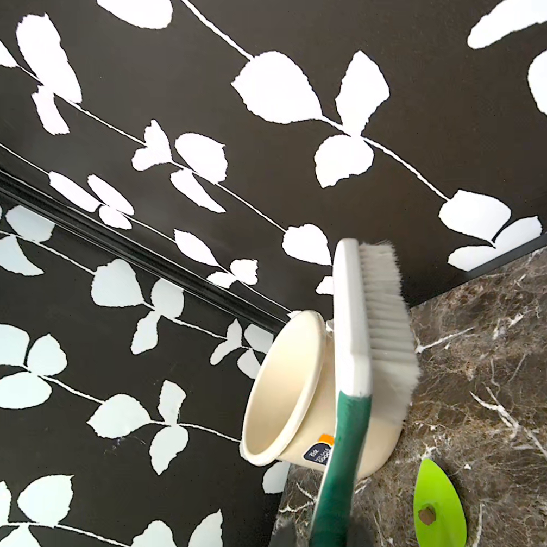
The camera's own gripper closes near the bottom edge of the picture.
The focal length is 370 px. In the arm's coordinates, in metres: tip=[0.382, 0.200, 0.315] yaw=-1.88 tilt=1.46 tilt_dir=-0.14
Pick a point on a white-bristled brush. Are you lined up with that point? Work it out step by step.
White-bristled brush: at (371, 332)
Where the gripper would land, going straight down: (320, 537)
Offset right in the picture ≈ 0.025 m
Offset up in the picture ≈ 0.057 m
Picture right, in the arm's axes = (cos(yaw), sin(yaw)) = (cos(-1.88), sin(-1.88)) = (-0.304, -0.953)
Picture up, in the arm's axes = (-sin(yaw), cos(yaw)) = (0.953, -0.304)
Move = offset right * picture right + offset up * picture up = 0.025 * (-0.304, -0.953) + 0.057 * (0.953, -0.304) = (0.047, -0.041) m
Goal = tip + move = (0.382, 0.200) + (0.047, -0.041) = (0.429, 0.159) m
Distance to move = sqrt(0.047^2 + (-0.041)^2) = 0.062 m
Lined up (within 0.02 m)? 0.062 >= 0.02, so no
